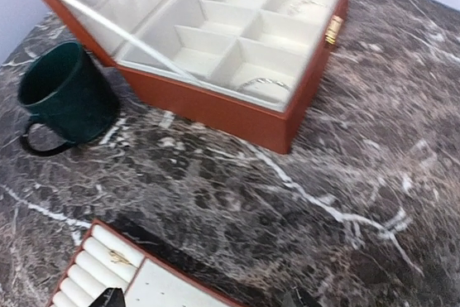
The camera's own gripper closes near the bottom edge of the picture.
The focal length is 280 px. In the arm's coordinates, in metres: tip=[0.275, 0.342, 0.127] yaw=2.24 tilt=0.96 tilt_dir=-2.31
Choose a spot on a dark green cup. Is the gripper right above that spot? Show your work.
Dark green cup: pixel (66, 94)
Going straight down, the gripper lands at: (235, 301)
Offset right in the picture: about -0.139 m
Offset up in the picture: about 0.165 m
Picture right, in the arm's axes = (cos(yaw), sin(yaw)) = (cos(2.24), sin(2.24)) = (-0.620, 0.784)
Picture up, in the arm's axes = (-sin(yaw), cos(yaw)) = (-0.784, -0.620)
Move = offset right * picture right + offset up * picture up = -0.139 * (-0.620, 0.784) + 0.165 * (-0.784, -0.620) = (-0.043, -0.211) m
New position = tip + move = (0.275, 0.342) + (-0.043, -0.211) = (0.232, 0.131) m
Distance to move = sqrt((-0.043)^2 + (-0.211)^2) = 0.215 m
Lined up (within 0.02 m)? 0.215 >= 0.02, so no
